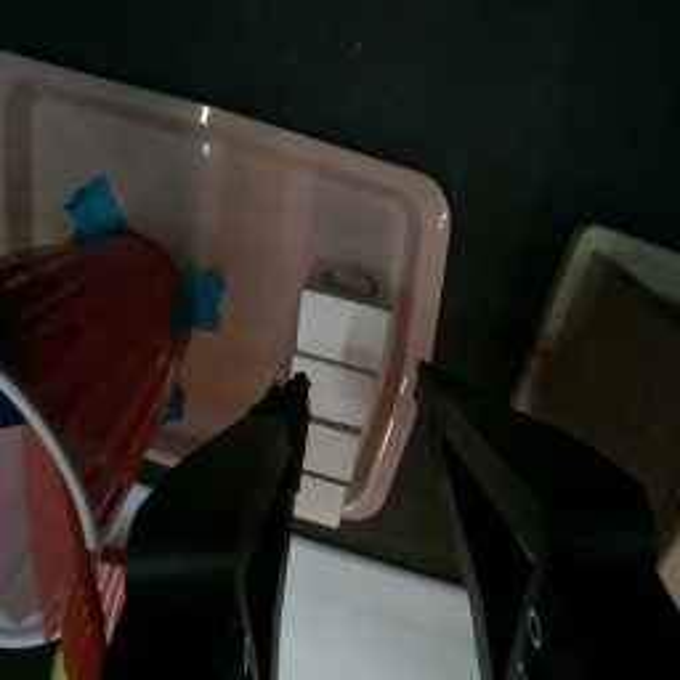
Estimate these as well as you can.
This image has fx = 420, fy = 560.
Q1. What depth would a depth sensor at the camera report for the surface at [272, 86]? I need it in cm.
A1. 18.0 cm.

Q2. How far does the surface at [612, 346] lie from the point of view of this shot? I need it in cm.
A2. 15.5 cm.

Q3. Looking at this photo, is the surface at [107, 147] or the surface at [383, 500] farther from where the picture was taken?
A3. The surface at [383, 500].

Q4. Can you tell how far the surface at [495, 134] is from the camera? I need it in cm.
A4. 17.4 cm.

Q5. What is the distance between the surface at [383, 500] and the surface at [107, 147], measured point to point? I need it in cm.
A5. 19.2 cm.

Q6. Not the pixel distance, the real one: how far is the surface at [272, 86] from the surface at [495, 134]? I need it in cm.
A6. 9.6 cm.

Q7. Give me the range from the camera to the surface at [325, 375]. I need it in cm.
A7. 17.9 cm.

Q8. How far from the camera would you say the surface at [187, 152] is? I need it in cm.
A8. 18.7 cm.

